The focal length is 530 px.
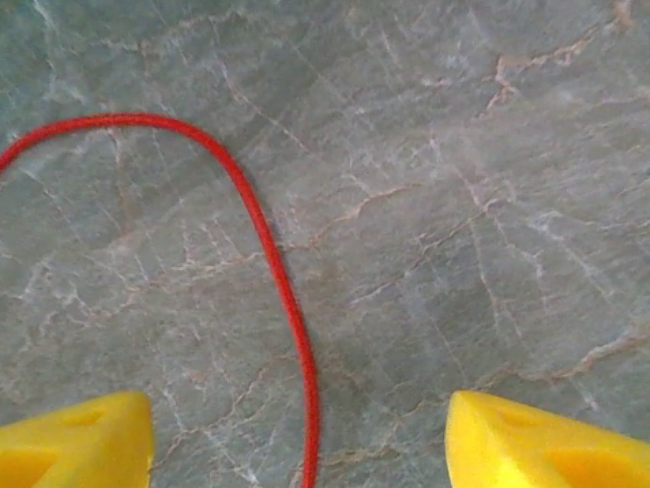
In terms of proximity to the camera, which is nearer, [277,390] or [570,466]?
[570,466]

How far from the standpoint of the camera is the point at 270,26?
0.144 meters

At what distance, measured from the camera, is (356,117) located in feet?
0.453

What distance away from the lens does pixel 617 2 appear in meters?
0.128

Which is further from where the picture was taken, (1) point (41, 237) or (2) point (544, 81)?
(1) point (41, 237)

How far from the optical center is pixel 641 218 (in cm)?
12.4

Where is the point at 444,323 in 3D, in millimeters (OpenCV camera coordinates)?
(29, 19, 131)

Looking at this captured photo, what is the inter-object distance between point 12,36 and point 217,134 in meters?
0.080

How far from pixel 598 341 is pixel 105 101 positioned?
0.145 metres

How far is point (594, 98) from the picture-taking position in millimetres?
127

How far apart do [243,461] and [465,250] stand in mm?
78

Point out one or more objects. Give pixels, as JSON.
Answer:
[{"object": "red cable", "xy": [130, 119]}]

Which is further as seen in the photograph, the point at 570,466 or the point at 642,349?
the point at 642,349

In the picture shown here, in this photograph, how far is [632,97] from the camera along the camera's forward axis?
0.126 m

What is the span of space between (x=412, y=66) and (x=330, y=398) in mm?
87

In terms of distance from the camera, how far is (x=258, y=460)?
0.138 metres

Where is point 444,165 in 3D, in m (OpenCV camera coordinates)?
(0.030, -0.020, 0.133)

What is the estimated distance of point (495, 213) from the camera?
13.0 cm
